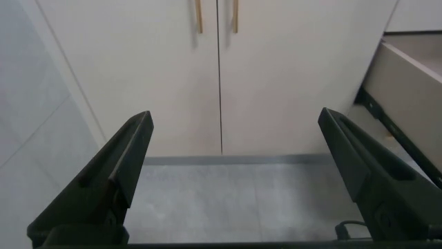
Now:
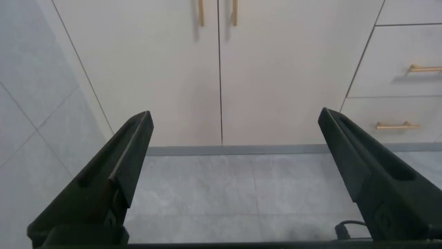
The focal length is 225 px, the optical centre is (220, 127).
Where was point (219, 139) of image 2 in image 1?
[218, 148]
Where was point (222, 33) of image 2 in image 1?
[222, 40]
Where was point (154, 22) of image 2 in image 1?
[149, 28]
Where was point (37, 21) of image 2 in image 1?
[23, 27]
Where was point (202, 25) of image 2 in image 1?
[200, 32]
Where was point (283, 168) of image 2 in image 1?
[285, 178]
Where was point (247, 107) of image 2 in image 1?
[248, 116]
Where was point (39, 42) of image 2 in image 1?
[26, 50]
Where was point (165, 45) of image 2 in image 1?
[161, 52]
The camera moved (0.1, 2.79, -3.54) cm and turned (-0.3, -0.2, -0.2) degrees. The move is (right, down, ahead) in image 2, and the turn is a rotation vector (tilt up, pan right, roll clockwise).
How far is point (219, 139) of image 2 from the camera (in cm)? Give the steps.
In image 1: (218, 148)
Lens distortion: small
Without the rotation = (218, 148) rotated by (0.3, 0.2, 0.2) degrees = (219, 147)
Disparity in y = 147 - 139 = 8 px, too small to triangulate
Estimated depth: about 85.5 cm
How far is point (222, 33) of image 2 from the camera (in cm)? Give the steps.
In image 1: (222, 40)
Lens distortion: small
Without the rotation = (222, 40) rotated by (0.3, 0.2, 0.2) degrees = (223, 39)
Disparity in y = 39 - 33 = 6 px, too small to triangulate
Estimated depth: about 57.8 cm
